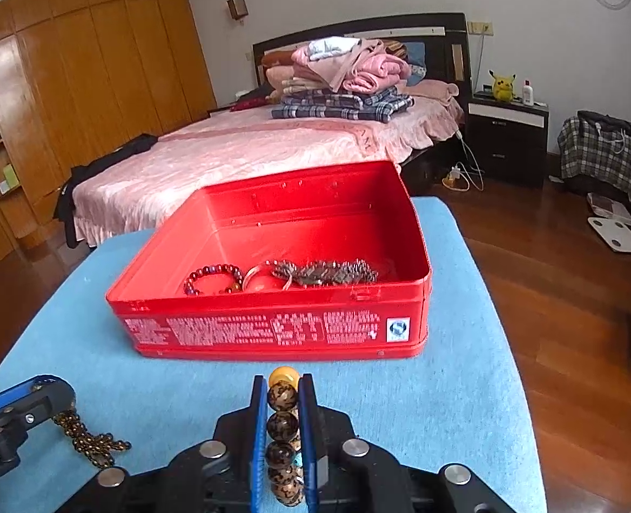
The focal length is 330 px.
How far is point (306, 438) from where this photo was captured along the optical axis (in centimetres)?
7.5

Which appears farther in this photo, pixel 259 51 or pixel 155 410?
pixel 259 51

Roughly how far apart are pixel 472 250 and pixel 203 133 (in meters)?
1.41

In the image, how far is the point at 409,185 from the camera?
57.38 inches

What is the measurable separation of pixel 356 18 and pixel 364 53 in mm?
1338

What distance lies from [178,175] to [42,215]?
2477mm

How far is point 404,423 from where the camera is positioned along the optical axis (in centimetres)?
18.0

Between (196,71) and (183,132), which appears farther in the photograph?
(196,71)

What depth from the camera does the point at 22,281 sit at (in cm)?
182.9

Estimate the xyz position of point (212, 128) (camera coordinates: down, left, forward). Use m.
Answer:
(-0.731, 0.555, 1.711)

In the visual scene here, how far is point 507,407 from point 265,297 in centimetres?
17.4

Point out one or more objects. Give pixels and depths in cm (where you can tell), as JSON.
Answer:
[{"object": "dark red bead bracelet", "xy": [214, 277]}, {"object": "bangle", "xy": [261, 279]}, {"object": "brown bead bracelet", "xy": [283, 423]}, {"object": "chain", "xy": [92, 438]}, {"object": "open red tin", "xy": [270, 332], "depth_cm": 21.8}, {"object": "pink bed", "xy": [255, 159], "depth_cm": 92.4}]

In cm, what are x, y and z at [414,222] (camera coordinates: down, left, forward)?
(-2.7, -7.7, 25.2)

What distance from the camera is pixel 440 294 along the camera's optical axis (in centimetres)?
27.3

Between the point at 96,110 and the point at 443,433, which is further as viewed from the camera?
the point at 96,110

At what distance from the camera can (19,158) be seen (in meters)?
1.96

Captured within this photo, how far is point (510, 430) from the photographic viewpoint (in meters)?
0.16

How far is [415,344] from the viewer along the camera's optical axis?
8.47 inches
